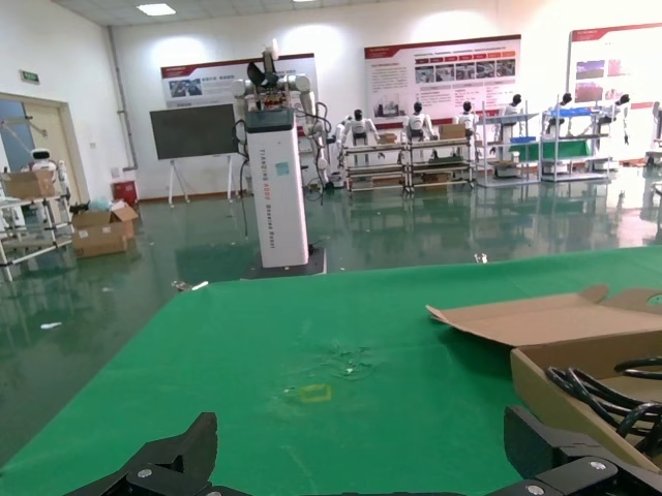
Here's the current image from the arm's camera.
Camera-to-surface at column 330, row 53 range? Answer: Around 6.40m.
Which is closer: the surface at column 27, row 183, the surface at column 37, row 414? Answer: That would be the surface at column 37, row 414.
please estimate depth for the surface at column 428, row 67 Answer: Depth: 6.39m.
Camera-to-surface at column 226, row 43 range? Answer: Roughly 6.40m from the viewpoint.
